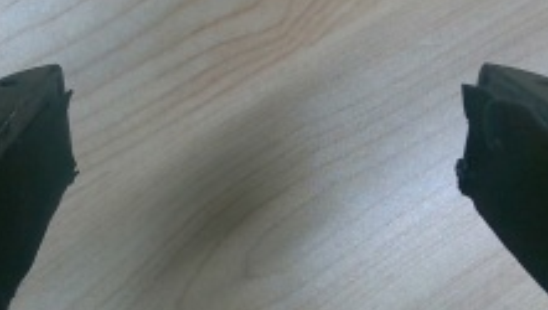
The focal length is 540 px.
**Would the spot at (x=150, y=155) be more than 3 inches from the camera in this shot?**
yes

**Depth reading at the spot at (x=469, y=239)? Tell me briefly.**
It's 6.4 inches away.

**Less than 4 inches between the lens and the spot at (x=380, y=90)?**
no

**If I'm looking through this camera, how far away is the spot at (x=125, y=122)? Tell me briefly.**
That's 5.9 inches.

**Is the spot at (x=363, y=259) nearer than 4 inches to the camera or not?**
no

